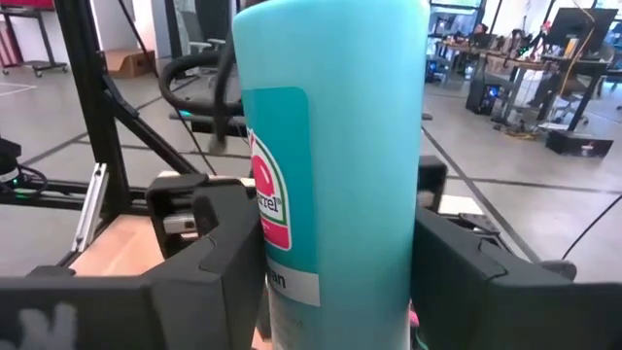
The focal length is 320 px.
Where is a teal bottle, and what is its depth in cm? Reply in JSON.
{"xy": [331, 52], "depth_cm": 6.3}
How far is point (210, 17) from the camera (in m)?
3.713
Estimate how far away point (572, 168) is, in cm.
313.6
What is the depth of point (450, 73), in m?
5.482
